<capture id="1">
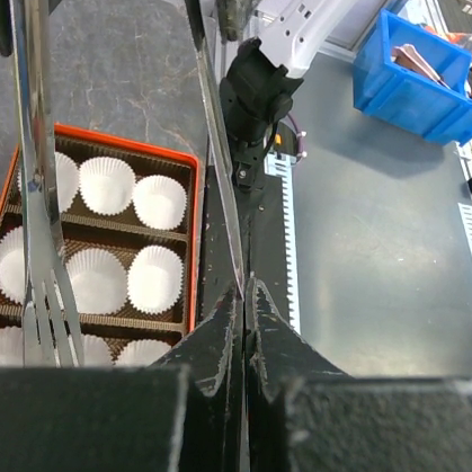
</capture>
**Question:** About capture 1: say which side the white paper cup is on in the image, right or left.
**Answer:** Left

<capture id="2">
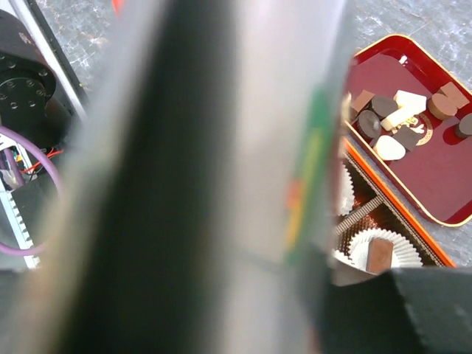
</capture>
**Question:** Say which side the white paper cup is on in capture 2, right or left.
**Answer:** Right

